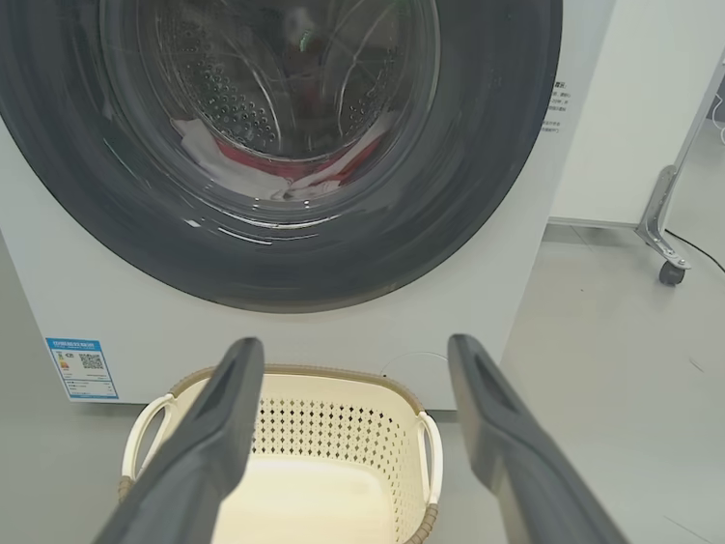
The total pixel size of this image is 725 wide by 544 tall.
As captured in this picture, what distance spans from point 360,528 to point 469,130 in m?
0.40

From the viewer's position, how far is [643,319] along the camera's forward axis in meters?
0.91

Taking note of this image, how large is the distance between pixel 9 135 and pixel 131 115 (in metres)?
0.11

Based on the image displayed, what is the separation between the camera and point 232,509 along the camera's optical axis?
0.49m

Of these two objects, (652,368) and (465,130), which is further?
(652,368)

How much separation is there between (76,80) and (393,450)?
1.500 ft

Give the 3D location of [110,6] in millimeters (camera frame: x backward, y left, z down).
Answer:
(-361, 199, -210)

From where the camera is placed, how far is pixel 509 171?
1.320ft

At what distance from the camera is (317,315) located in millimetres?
514

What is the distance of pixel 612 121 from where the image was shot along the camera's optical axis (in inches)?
38.42

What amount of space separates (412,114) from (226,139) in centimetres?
19.2

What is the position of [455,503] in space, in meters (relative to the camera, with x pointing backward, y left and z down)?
(-0.531, -0.102, 0.259)

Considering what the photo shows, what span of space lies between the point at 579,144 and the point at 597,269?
0.897 feet

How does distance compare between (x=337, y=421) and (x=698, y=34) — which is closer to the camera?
(x=337, y=421)

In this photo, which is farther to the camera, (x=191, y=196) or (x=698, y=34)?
(x=698, y=34)

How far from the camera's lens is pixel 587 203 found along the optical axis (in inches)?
42.84

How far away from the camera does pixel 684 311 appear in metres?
0.95

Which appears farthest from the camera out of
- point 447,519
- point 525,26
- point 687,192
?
point 687,192

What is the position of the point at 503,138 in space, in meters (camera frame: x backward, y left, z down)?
(-0.391, -0.115, -0.108)

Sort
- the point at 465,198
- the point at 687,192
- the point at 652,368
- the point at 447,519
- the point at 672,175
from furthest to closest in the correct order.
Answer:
the point at 687,192, the point at 672,175, the point at 652,368, the point at 447,519, the point at 465,198

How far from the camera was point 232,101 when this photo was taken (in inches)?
18.20

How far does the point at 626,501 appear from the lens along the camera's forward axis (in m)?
0.57

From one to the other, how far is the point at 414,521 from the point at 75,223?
1.374ft
